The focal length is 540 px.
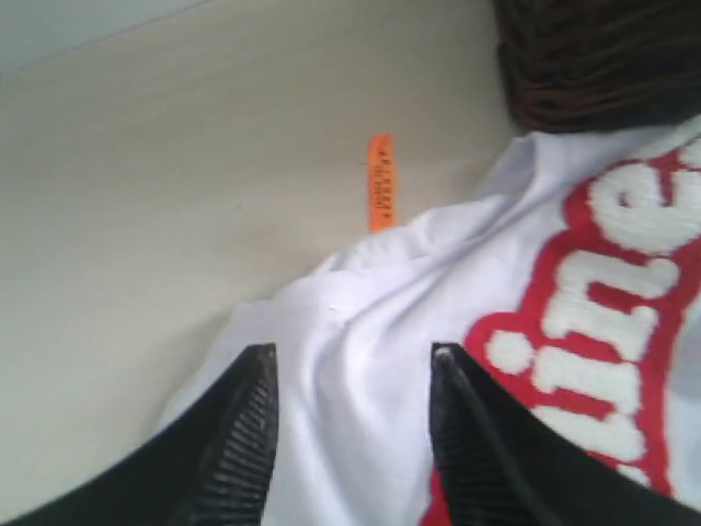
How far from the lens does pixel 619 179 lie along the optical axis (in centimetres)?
20.5

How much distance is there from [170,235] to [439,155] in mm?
182

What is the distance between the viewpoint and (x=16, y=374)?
328 millimetres

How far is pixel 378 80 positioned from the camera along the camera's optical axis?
1.252 ft

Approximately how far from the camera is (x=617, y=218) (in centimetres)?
20.3

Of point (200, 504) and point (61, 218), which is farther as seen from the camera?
point (61, 218)

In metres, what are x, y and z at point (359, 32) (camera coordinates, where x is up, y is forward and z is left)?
(0.157, 0.412, -0.008)

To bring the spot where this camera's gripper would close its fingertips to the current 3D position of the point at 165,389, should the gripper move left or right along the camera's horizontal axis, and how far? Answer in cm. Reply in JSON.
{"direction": "left", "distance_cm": 10.3}

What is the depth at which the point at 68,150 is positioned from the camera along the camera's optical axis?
423 mm

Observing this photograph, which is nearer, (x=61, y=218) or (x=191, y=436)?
(x=191, y=436)

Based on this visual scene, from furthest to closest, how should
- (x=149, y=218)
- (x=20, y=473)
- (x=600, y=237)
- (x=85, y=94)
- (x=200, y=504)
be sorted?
(x=85, y=94), (x=149, y=218), (x=20, y=473), (x=600, y=237), (x=200, y=504)

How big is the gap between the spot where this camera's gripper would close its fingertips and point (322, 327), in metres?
0.112

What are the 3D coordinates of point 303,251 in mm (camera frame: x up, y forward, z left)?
(-8, 325, 27)

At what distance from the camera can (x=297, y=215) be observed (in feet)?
1.115

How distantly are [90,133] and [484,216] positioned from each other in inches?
12.87

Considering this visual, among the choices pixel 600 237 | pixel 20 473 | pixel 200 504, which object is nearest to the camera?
pixel 200 504

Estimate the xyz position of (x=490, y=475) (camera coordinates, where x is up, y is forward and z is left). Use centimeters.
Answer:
(-3.3, 7.6, -2.0)

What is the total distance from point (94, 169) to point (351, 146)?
7.74 inches

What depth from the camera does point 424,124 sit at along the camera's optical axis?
13.86 inches

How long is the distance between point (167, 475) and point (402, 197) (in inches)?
10.64

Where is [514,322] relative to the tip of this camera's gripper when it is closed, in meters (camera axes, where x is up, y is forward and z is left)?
(-0.002, 0.101, -0.066)

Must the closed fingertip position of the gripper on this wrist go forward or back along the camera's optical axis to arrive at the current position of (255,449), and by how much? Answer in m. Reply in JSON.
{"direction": "back", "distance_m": 0.024}

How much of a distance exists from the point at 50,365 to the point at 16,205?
0.144m

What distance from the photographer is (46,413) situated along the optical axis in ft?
1.016

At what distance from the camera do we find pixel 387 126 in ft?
1.178

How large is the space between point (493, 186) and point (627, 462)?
0.522ft

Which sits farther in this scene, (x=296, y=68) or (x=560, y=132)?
(x=296, y=68)
